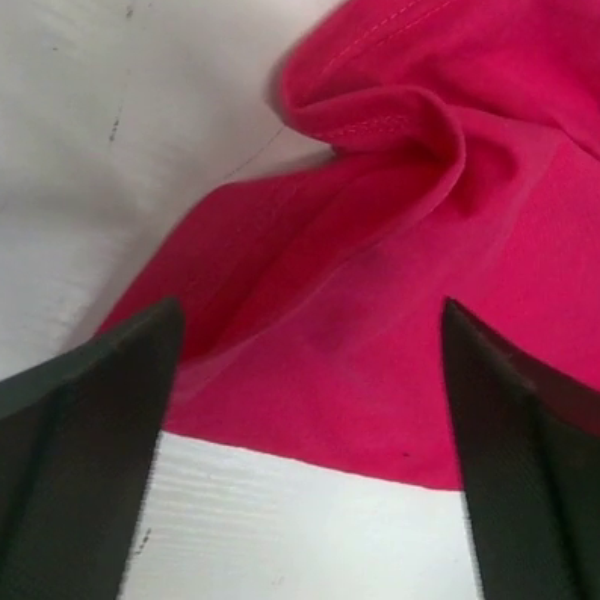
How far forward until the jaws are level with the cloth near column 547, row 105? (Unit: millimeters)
93 millimeters
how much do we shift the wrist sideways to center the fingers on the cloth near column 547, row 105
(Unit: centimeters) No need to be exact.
8 centimeters to the right
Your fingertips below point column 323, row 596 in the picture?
no
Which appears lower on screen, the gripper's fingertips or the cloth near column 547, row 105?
the gripper's fingertips
